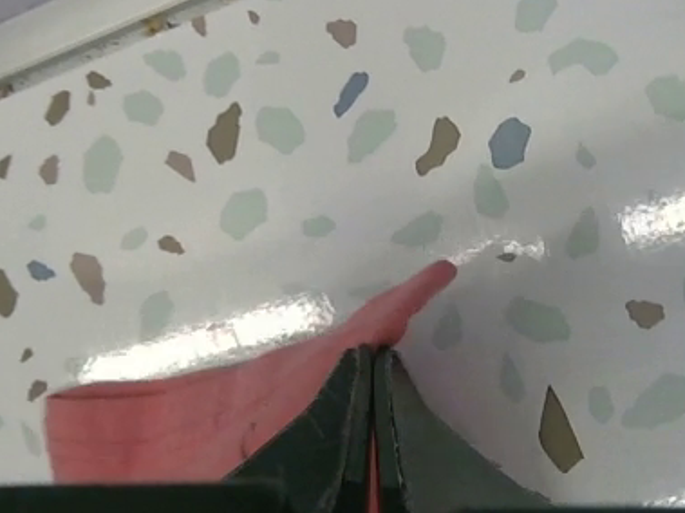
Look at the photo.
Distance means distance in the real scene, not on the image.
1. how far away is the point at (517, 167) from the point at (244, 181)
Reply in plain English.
I'd say 9.1 cm.
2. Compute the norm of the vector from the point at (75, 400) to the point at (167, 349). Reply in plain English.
Just about 4.4 cm.
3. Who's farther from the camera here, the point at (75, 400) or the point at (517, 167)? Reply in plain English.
The point at (75, 400) is further away.
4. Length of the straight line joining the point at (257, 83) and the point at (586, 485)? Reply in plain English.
approx 16.8 cm
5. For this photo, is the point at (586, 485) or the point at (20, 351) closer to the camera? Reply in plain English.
The point at (586, 485), I think.
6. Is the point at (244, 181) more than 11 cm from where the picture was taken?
yes
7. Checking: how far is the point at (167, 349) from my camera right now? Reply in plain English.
About 25.5 cm.
